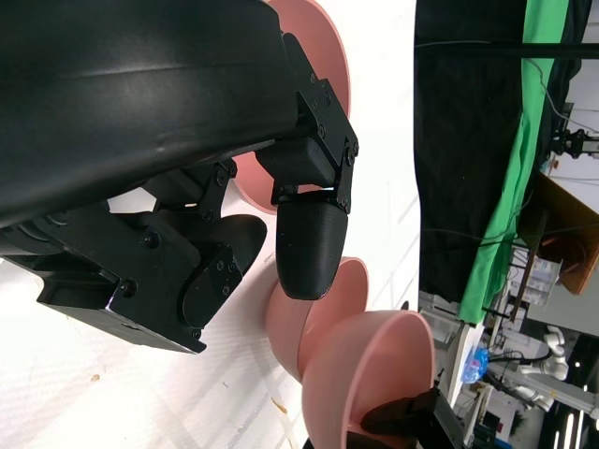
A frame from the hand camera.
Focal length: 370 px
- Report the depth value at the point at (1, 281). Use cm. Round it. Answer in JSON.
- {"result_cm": 16}
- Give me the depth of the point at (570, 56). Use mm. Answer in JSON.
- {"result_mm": 643}
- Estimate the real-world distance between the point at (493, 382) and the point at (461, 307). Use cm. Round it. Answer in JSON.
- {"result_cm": 212}
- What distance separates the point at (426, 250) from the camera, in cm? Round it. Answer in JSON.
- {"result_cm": 106}
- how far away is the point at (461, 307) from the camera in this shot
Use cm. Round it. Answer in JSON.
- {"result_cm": 110}
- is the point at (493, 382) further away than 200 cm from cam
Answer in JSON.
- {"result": true}
